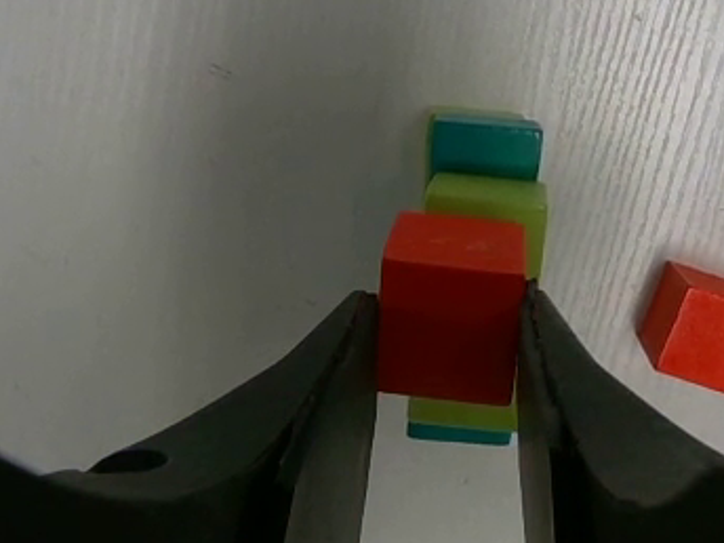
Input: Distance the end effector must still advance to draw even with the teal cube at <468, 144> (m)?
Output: 0.046 m
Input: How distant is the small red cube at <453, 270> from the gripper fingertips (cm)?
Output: 1.4 cm
